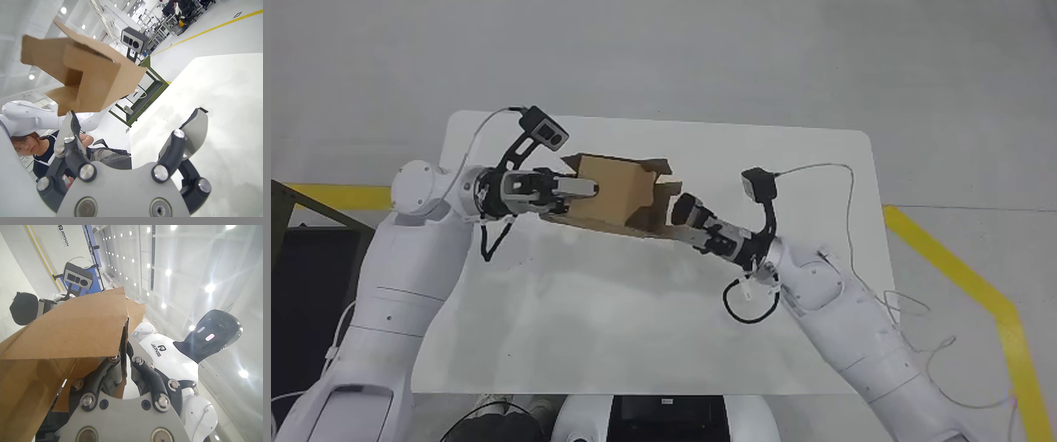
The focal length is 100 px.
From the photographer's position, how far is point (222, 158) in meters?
0.193

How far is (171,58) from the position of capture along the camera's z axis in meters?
2.650

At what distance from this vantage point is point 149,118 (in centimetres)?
54.8

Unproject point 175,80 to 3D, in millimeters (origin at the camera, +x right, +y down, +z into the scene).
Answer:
(278, -142, 545)

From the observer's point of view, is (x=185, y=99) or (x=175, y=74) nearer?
(x=185, y=99)

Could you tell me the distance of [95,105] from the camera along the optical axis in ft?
0.507

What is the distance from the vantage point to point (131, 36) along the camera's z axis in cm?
22.5

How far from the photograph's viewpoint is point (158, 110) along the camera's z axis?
525 mm

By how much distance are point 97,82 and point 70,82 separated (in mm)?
71

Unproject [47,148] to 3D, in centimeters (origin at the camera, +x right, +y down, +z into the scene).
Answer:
(-60.5, 33.6, 73.7)

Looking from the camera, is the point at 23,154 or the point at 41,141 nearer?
the point at 23,154

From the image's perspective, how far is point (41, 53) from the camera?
4.96 inches

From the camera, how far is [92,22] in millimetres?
5089

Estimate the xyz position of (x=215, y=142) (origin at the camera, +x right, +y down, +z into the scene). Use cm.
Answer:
(21.7, 9.0, 22.2)

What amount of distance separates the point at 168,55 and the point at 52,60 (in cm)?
357.9

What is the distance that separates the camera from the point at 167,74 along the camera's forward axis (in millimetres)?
2270

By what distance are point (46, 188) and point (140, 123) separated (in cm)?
57.5

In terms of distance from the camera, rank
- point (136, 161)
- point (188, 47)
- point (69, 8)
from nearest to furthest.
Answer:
point (136, 161) < point (188, 47) < point (69, 8)

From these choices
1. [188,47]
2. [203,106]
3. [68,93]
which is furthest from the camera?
[188,47]

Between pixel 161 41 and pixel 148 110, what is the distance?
19.615 feet

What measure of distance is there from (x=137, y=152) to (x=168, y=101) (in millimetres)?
294

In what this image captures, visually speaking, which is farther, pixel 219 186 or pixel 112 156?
pixel 112 156

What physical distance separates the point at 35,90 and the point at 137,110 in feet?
19.413
